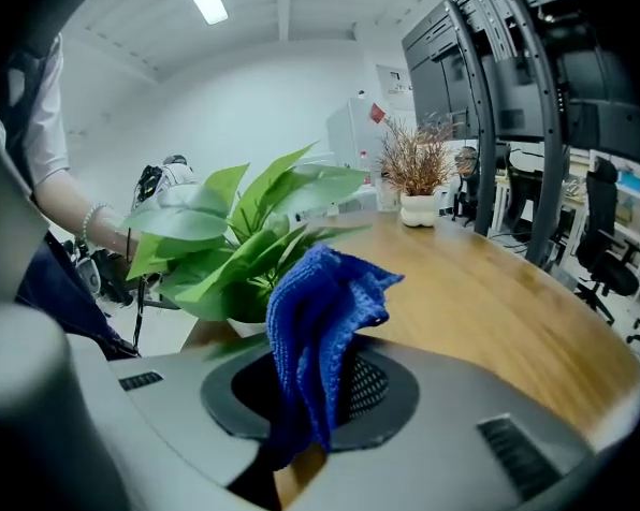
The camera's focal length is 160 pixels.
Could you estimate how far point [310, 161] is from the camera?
Its depth is about 93.2 centimetres.
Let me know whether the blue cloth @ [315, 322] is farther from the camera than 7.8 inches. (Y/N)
N.
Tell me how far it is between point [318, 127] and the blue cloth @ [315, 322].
It's about 212.4 centimetres.
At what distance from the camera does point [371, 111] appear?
Around 114.4 centimetres.
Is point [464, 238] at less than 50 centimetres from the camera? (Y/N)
Y.
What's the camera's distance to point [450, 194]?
The depth is 204.8 centimetres.
